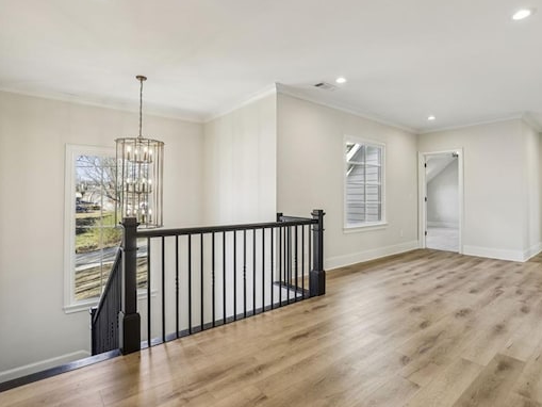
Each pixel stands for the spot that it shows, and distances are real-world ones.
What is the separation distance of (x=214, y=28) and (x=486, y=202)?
5582mm

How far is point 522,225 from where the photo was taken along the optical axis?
16.9 feet

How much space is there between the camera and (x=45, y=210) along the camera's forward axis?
169 inches

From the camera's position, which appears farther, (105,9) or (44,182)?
(44,182)

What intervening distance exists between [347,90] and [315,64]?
0.96m

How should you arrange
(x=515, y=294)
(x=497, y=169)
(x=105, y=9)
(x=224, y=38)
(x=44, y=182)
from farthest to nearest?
(x=497, y=169)
(x=44, y=182)
(x=515, y=294)
(x=224, y=38)
(x=105, y=9)

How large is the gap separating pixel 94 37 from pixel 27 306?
3.53 metres

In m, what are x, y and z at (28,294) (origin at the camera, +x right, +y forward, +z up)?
(-3.19, 4.18, -1.20)

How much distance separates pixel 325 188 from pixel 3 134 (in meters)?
4.33

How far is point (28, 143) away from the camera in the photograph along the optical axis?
418 cm

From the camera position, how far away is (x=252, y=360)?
2.14 meters

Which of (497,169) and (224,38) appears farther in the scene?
(497,169)

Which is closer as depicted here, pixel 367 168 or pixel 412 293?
pixel 412 293

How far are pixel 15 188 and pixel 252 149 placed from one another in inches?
123

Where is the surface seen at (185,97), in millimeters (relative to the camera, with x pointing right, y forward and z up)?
(-1247, 4538, 1567)

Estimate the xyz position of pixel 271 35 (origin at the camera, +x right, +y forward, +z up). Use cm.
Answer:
(0, 277, 153)

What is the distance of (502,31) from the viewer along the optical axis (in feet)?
8.55

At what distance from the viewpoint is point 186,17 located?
2513 millimetres

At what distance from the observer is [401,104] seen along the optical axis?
4768 millimetres

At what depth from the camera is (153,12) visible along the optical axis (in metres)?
2.44

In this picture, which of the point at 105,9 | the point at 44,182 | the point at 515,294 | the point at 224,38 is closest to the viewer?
the point at 105,9

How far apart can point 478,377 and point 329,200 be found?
307 centimetres

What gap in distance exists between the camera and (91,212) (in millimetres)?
4705
